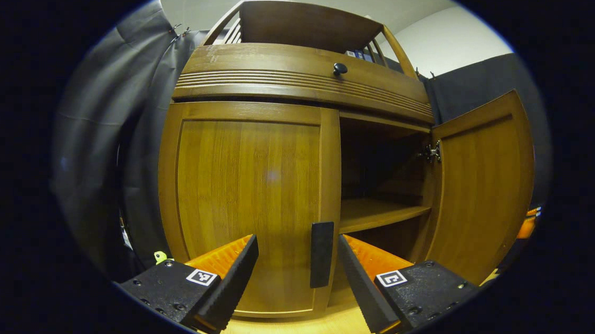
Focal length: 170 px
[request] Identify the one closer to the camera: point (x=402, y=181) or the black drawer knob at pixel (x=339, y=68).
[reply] black drawer knob at pixel (x=339, y=68)
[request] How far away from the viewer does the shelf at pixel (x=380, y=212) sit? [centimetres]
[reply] 33.6
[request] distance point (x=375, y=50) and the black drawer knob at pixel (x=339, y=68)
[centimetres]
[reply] 54.2
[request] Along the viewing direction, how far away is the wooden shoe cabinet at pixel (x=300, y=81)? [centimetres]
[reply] 23.2
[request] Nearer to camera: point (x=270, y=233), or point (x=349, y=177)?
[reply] point (x=270, y=233)
